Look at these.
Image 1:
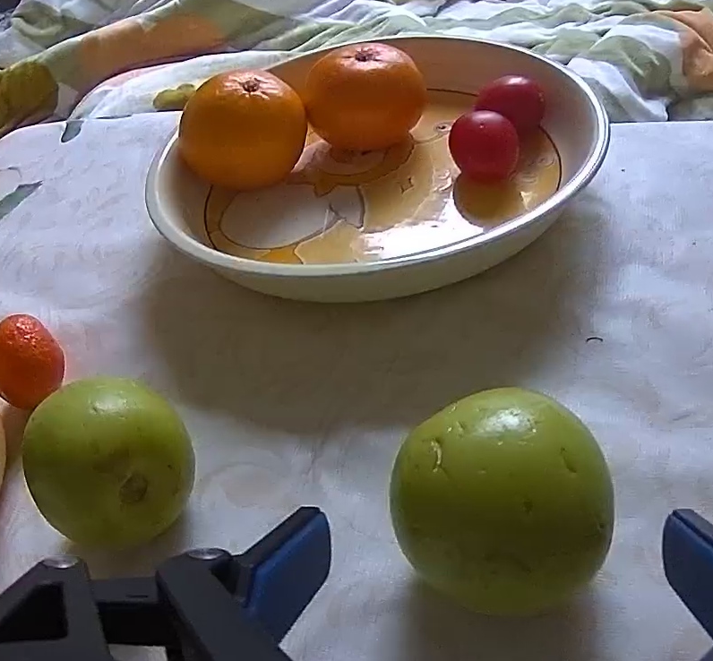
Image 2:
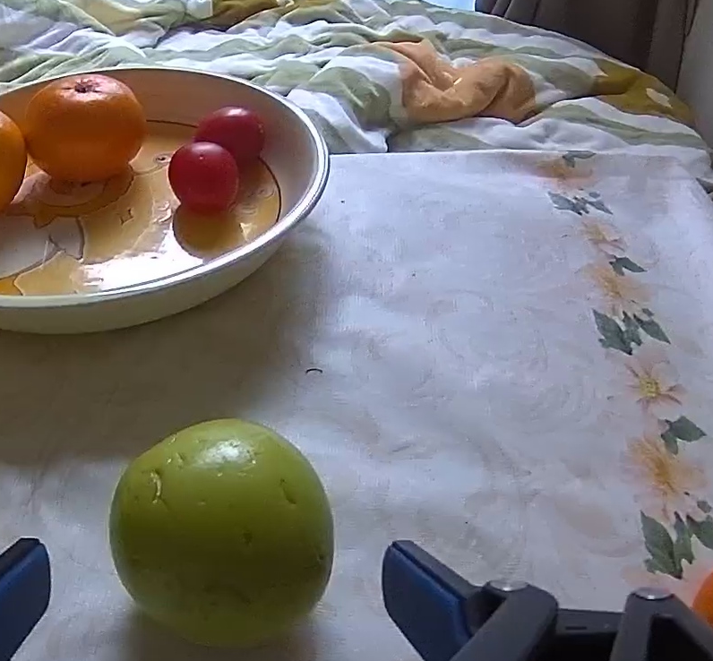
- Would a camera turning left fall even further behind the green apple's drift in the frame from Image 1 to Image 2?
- no
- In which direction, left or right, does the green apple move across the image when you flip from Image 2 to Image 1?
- right
